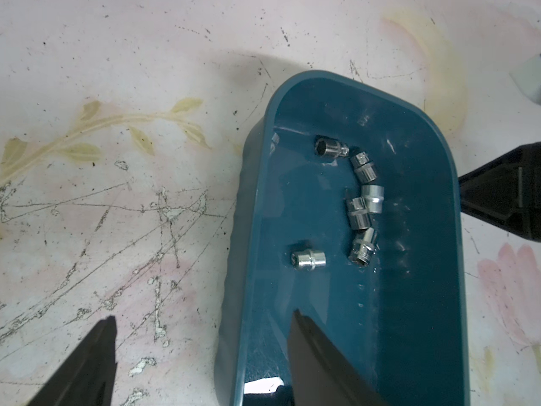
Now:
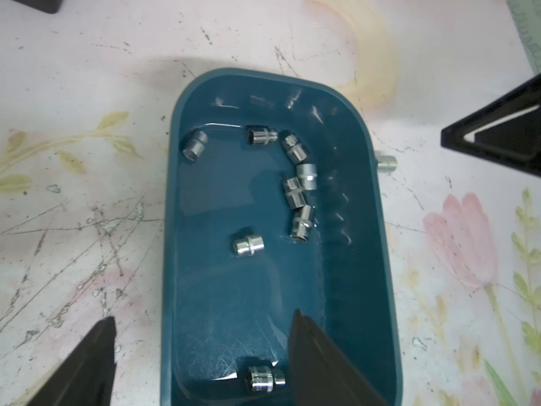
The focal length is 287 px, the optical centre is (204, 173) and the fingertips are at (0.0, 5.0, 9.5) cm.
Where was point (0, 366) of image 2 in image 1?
[48, 340]
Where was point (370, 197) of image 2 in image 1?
[449, 229]
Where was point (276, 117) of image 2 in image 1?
[346, 131]
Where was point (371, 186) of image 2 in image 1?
[451, 217]
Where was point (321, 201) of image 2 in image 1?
[383, 226]
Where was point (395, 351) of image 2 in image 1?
[465, 401]
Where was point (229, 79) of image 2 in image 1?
[322, 83]
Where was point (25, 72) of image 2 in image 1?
[108, 42]
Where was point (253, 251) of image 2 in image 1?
[314, 266]
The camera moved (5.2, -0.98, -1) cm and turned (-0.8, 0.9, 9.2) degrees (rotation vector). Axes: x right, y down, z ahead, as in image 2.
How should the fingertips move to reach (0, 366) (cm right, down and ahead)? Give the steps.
In image 1: (48, 340)
Lens distortion: small
Corrected for the turn = (48, 340) rotated by (0.8, -0.9, -9.2) degrees = (72, 359)
Parallax in x = 72 − 0 = 72 px
Pixels from centre = 72 − 204 = -132 px
Depth = (focal length × move right − pixels from centre × move ahead) ÷ parallax = (287 × 5.2 − (-132) × (-1)) ÷ 72 = (1492.4 − 132) ÷ 72 = 1360.4 ÷ 72 = 18.9 cm
Right of the camera ≈ -13.5 cm
Down from the camera ≈ 12.0 cm
Offset = (right, down, depth) − fingertips = (-13.5, 12.0, 18.9) − (0.0, 5.0, 9.5) = (-13.5, 7.0, 9.4) cm
Between the fingers? no
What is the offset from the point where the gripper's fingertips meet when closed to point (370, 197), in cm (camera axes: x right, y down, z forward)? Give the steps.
In image 1: (449, 229)
Lens distortion: small
Corrected for the turn = (449, 229) rotated by (0.8, -0.9, -9.2) degrees = (446, 185)
Parallax in x = 446 − 370 = 76 px
Pixels from centre = 446 − 204 = 242 px
Depth = (focal length × move right − pixels from centre × move ahead) ÷ parallax = (287 × 5.2 − 242 × (-1)) ÷ 76 = (1492.4 − (-242)) ÷ 76 = 1734.4 ÷ 76 = 22.8 cm
Right of the camera ≈ 13.3 cm
Down from the camera ≈ 1.8 cm
Offset = (right, down, depth) − fingertips = (13.3, 1.8, 22.8) − (0.0, 5.0, 9.5) = (13.3, -3.2, 13.3) cm
Between the fingers? no
